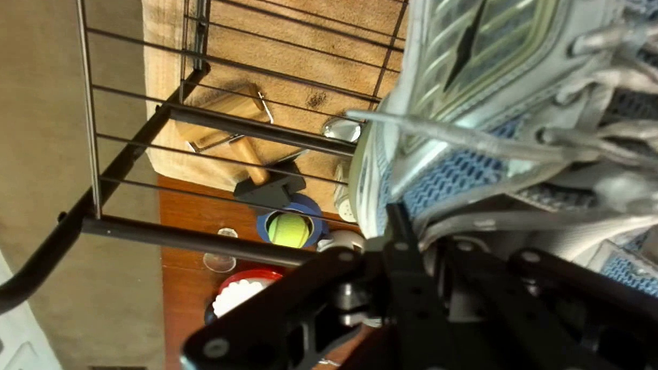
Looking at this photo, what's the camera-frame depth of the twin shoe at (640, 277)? 215 millimeters
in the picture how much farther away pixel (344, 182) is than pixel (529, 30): 423 millimeters
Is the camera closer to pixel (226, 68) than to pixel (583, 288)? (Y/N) N
